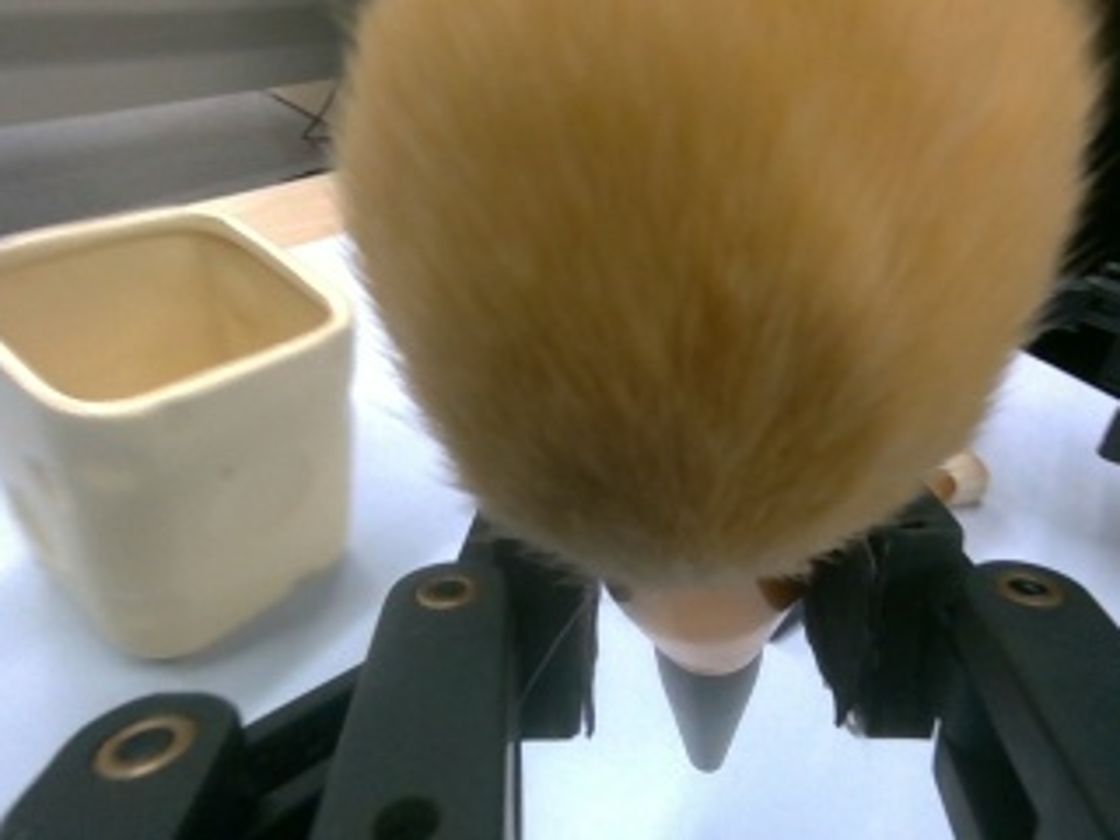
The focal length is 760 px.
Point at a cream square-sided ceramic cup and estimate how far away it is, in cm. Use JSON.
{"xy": [152, 344], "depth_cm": 24.9}
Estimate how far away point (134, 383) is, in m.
0.251
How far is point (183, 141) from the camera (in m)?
1.615
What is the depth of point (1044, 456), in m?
0.454
